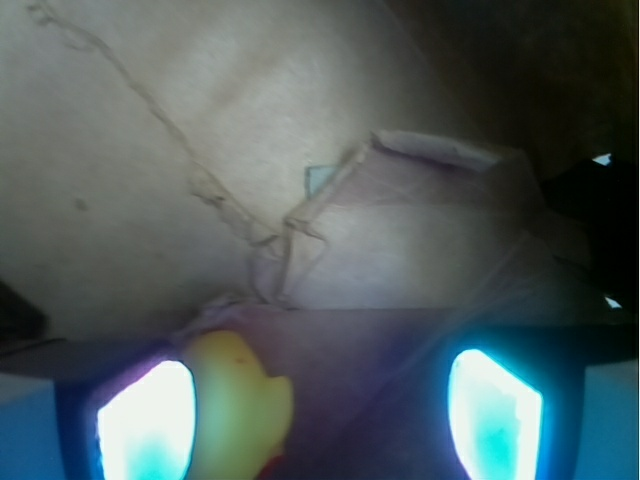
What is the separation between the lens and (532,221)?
90 mm

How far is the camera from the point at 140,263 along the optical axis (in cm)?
8.1

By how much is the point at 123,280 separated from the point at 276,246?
0.129 ft

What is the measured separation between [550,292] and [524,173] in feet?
0.112

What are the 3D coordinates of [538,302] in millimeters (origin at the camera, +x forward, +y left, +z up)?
(90, -66, -16)

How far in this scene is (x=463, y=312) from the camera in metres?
0.093

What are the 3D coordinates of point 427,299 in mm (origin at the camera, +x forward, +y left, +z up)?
(93, -35, -16)

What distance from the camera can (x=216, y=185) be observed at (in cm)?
8.3

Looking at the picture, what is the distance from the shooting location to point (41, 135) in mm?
74

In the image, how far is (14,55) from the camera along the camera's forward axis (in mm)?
70

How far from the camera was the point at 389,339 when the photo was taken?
9.3 centimetres

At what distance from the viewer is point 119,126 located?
7.7 centimetres

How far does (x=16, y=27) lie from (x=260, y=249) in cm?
8.2

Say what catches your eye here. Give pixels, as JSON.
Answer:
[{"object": "yellow duck", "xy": [240, 406]}]
